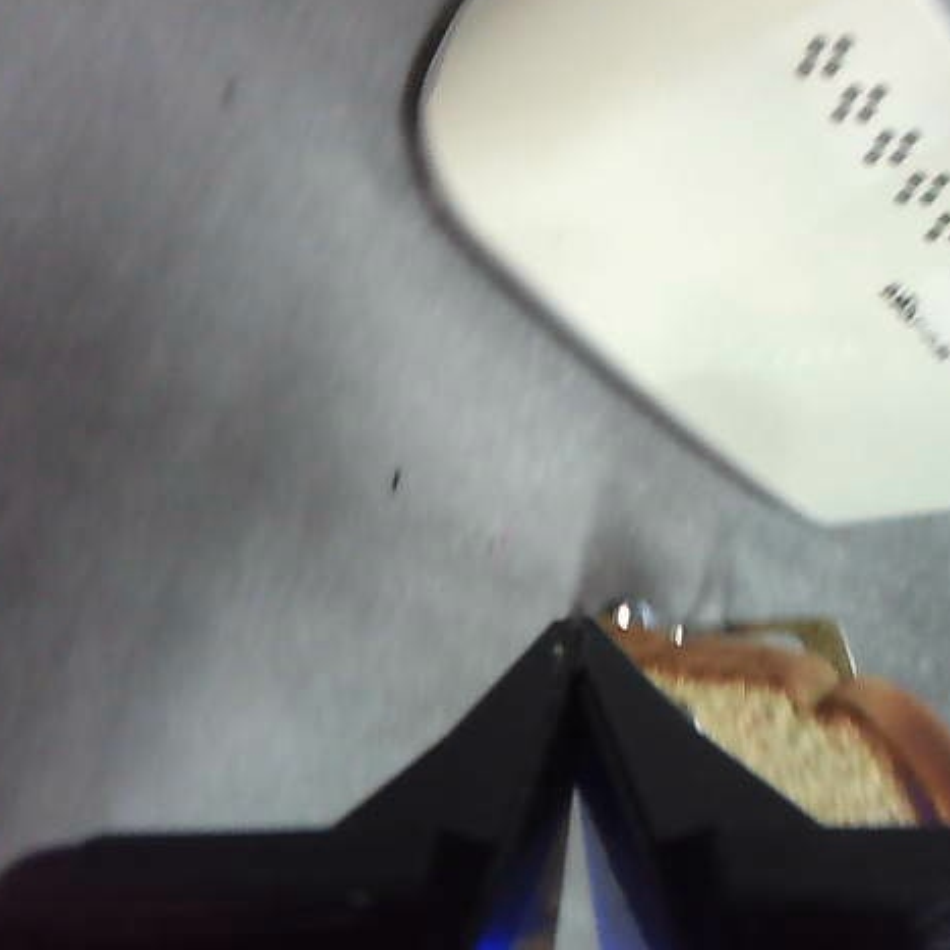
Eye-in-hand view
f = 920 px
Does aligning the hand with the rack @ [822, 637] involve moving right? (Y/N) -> Y
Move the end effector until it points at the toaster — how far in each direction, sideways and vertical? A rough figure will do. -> Just 2 inches to the right and 2 inches up.
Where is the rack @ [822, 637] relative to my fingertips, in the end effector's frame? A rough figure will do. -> The TCP reaches the rack @ [822, 637] after a tool-frame translation of 3 inches to the right, 4 inches down and 6 inches forward.
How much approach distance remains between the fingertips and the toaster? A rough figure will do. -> 6 inches more.
